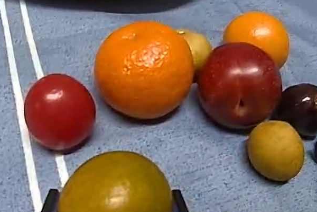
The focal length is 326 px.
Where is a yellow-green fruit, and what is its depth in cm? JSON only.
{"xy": [114, 207], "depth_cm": 9.5}
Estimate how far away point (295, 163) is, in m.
0.12
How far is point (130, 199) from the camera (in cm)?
9.6
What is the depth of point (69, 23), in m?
0.19
